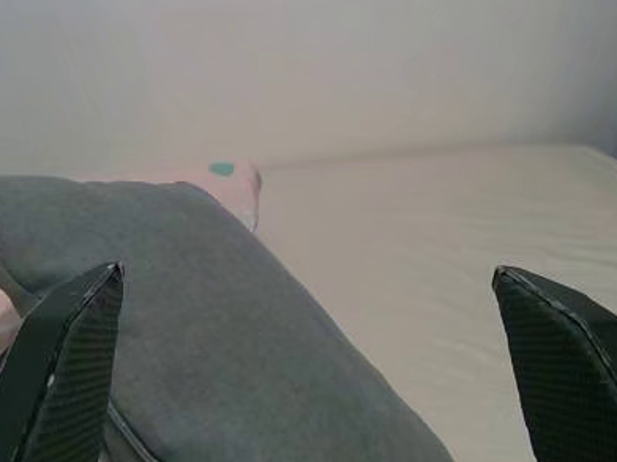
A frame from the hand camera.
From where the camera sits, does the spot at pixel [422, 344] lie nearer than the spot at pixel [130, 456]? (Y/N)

N

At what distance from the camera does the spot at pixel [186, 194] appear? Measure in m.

About 0.516 meters

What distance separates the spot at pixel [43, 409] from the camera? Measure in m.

About 0.072 meters

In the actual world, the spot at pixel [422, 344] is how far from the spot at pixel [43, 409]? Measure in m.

About 0.687 meters

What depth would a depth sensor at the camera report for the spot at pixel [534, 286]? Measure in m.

About 0.105 meters

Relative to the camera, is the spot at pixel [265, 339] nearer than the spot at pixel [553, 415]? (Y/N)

N

